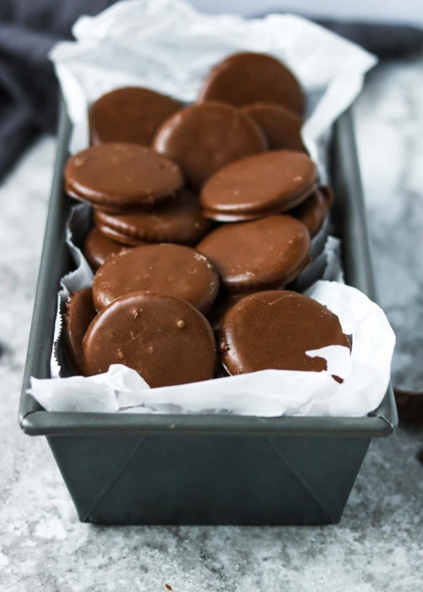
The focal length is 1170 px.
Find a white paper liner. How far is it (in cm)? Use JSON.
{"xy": [236, 387], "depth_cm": 38.5}
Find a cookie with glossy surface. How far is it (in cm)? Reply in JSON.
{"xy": [278, 332], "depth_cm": 41.4}
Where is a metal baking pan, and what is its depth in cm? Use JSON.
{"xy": [206, 442], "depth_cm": 38.4}
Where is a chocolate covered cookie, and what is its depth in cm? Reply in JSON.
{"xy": [151, 340], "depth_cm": 40.3}
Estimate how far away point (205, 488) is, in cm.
40.7
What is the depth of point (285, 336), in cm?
41.3
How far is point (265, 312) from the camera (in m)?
0.418
